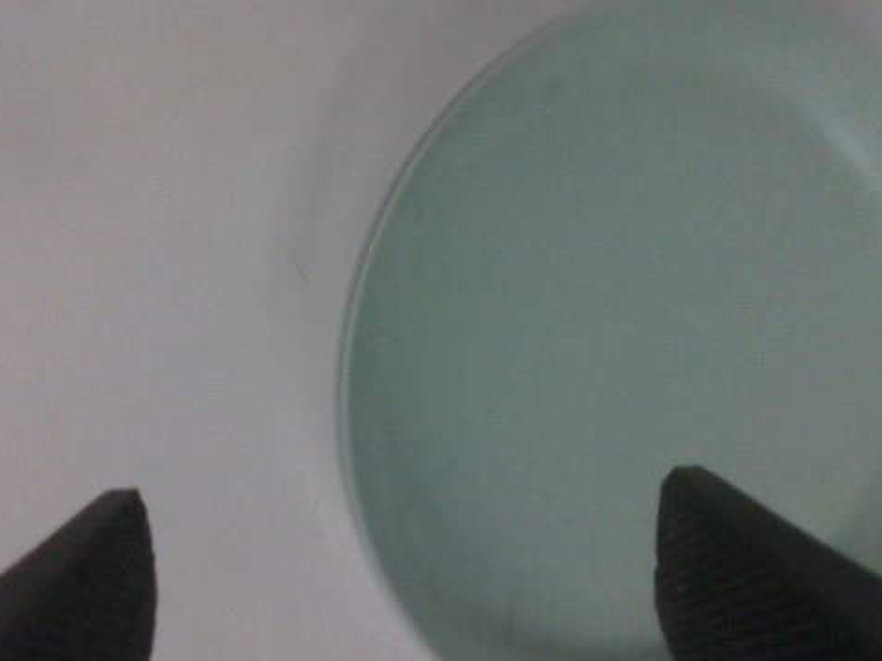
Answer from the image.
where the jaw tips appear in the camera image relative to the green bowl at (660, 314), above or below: below
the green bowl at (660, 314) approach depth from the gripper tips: 11.3 cm
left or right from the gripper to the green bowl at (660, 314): right
